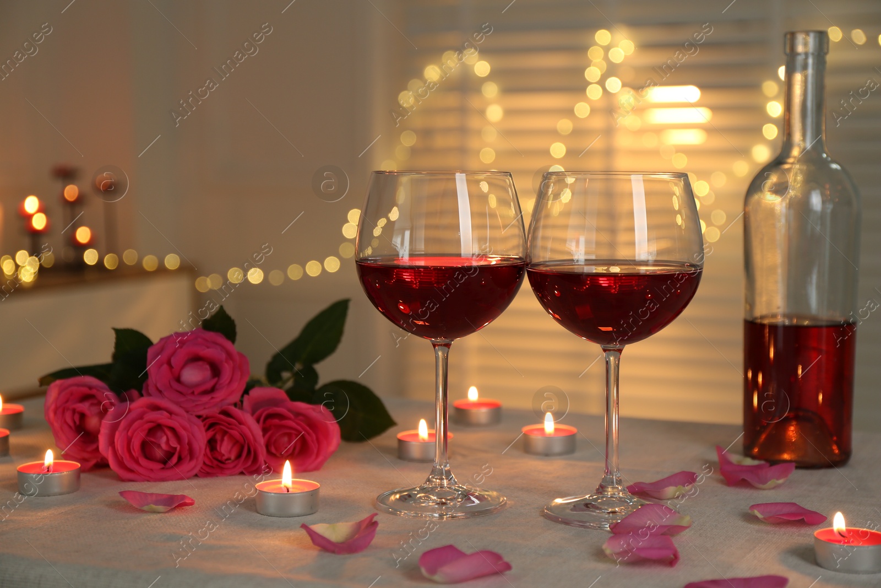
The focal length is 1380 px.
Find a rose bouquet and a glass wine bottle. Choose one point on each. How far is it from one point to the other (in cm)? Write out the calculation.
Rose bouquet: at (209, 405), depth: about 90.9 cm
Glass wine bottle: at (800, 281), depth: about 96.1 cm
Offset across the image: about 41.2 cm
Depth offset = 96.1 - 90.9 = 5.2 cm
Straight-line distance = sqrt(offset across the image^2 + depth offset^2) = sqrt(41.2^2 + 5.2^2) = 41.5 cm
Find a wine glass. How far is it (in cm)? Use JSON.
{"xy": [613, 285], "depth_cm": 82.7}
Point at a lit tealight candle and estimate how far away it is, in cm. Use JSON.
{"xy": [287, 495], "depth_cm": 82.0}
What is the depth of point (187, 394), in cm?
90.3
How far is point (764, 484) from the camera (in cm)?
88.6
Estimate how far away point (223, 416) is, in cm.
91.1
